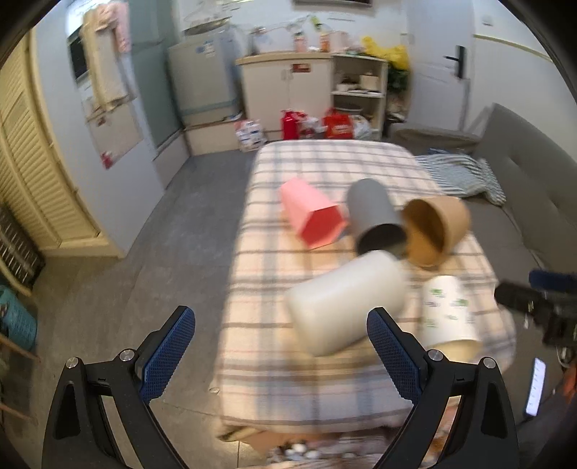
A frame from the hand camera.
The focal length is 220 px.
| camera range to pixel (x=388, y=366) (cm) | 7.9 |
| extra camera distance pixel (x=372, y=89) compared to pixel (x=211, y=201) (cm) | 20.5 |
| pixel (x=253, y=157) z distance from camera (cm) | 163.1 |
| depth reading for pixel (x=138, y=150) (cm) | 106.5 |
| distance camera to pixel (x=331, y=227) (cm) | 27.5 |
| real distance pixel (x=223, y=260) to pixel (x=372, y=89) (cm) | 188.1 |
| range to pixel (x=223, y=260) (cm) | 96.3 |
